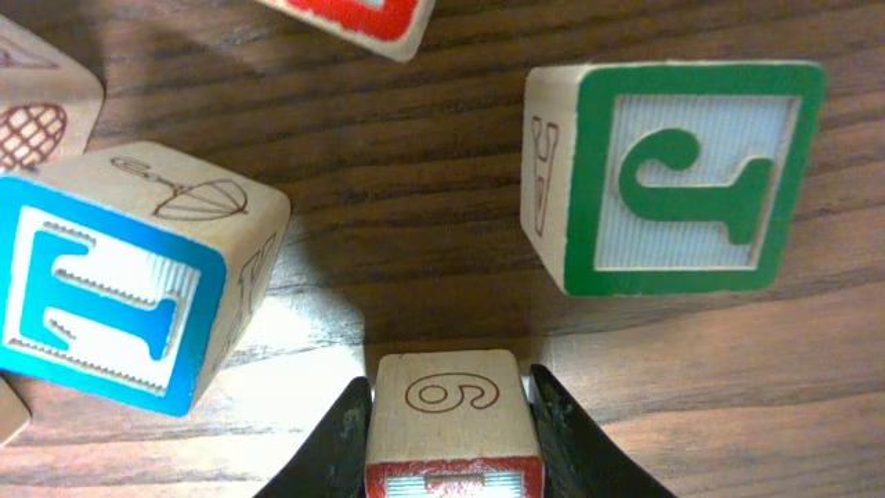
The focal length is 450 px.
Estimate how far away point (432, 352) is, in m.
0.100
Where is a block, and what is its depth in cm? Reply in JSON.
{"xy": [143, 233], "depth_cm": 5.7}
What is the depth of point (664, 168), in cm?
5.6
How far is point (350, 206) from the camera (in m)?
0.088
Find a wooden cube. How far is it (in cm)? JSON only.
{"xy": [452, 437], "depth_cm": 7.5}
